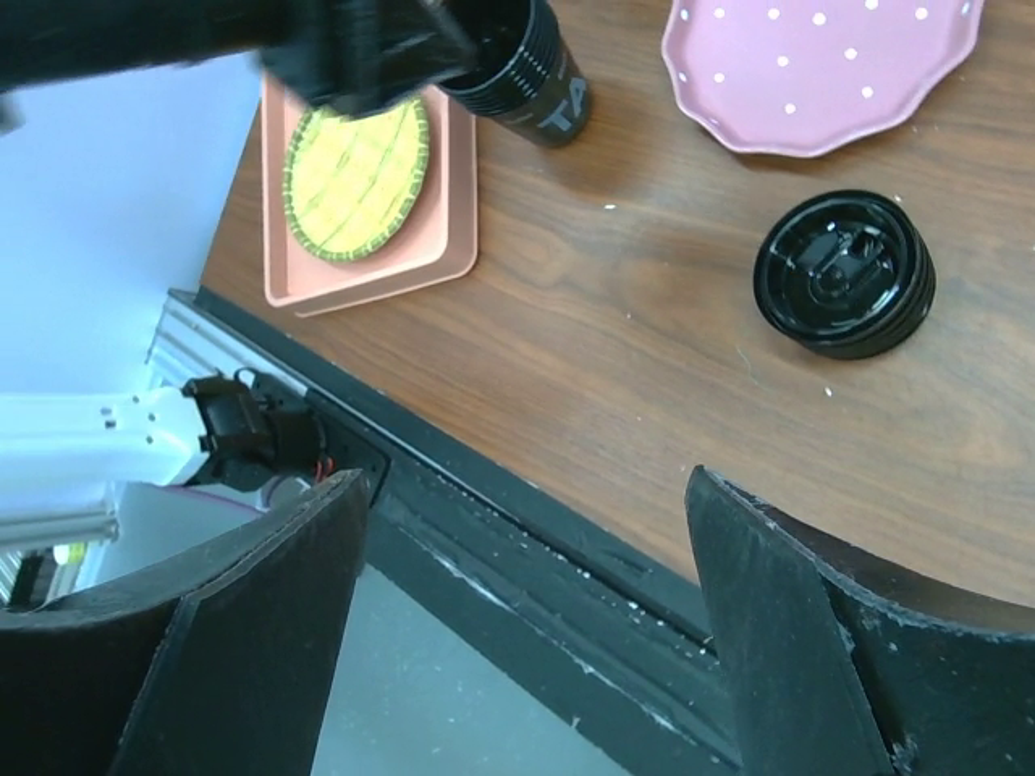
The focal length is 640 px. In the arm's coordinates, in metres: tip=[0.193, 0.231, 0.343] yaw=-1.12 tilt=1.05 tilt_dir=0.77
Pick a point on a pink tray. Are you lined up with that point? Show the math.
Pink tray: pixel (432, 249)
Going straight down, the gripper lands at: (759, 462)
Error right in the picture ≈ -0.259 m
Error up in the picture ≈ 0.183 m
Picture right, in the arm's axes = (cos(yaw), sin(yaw)) = (cos(-1.12), sin(-1.12)) = (0.436, -0.900)
Picture up, in the arm's axes = (-sin(yaw), cos(yaw)) = (0.900, 0.436)
Move = error right × picture right + error up × picture up = -0.259 × (0.436, -0.900) + 0.183 × (0.900, 0.436) = (0.052, 0.313) m
Target = tip + move = (0.193, 0.231) + (0.052, 0.313) = (0.245, 0.544) m
Distance to move = √(0.052² + 0.313²) = 0.317 m
Lined up (within 0.02 m)? 0.317 ≥ 0.02, so no
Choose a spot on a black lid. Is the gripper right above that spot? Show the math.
Black lid: pixel (843, 267)
Going straight down, the gripper lands at: (759, 462)
Error right in the picture ≈ 0.061 m
Error up in the picture ≈ 0.114 m
Picture right, in the arm's axes = (cos(yaw), sin(yaw)) = (cos(-1.12), sin(-1.12)) = (0.436, -0.900)
Picture up, in the arm's axes = (-sin(yaw), cos(yaw)) = (0.900, 0.436)
Move = error right × picture right + error up × picture up = 0.061 × (0.436, -0.900) + 0.114 × (0.900, 0.436) = (0.129, -0.005) m
Target = tip + move = (0.193, 0.231) + (0.129, -0.005) = (0.322, 0.226) m
Distance to move = √(0.129² + (-0.005)²) = 0.129 m
Lined up (within 0.02 m)? 0.129 ≥ 0.02, so no
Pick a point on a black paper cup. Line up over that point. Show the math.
Black paper cup: pixel (526, 84)
Going straight down, the gripper lands at: (759, 462)
Error right in the picture ≈ -0.120 m
Error up in the picture ≈ 0.250 m
Picture right, in the arm's axes = (cos(yaw), sin(yaw)) = (cos(-1.12), sin(-1.12)) = (0.436, -0.900)
Picture up, in the arm's axes = (-sin(yaw), cos(yaw)) = (0.900, 0.436)
Move = error right × picture right + error up × picture up = -0.120 × (0.436, -0.900) + 0.250 × (0.900, 0.436) = (0.173, 0.217) m
Target = tip + move = (0.193, 0.231) + (0.173, 0.217) = (0.366, 0.448) m
Distance to move = √(0.173² + 0.217²) = 0.278 m
Lined up before the move (within 0.02 m)? 0.278 ≥ 0.02, so no
